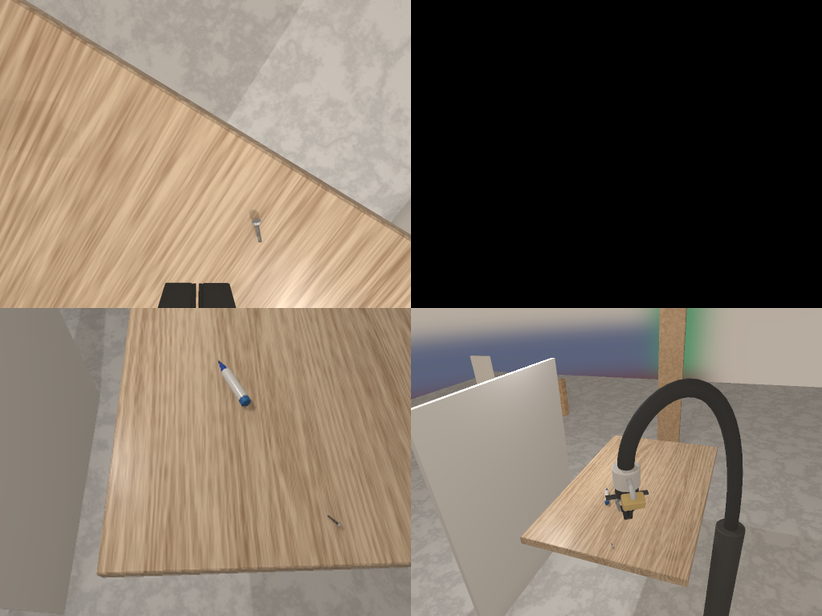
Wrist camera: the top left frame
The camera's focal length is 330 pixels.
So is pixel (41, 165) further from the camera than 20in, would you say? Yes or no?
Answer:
no
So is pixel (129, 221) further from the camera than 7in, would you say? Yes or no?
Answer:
yes
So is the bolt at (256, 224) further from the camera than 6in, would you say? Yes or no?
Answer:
yes
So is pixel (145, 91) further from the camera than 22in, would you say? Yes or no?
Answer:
no
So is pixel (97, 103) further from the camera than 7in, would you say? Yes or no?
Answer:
yes
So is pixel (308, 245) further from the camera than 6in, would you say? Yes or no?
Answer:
yes
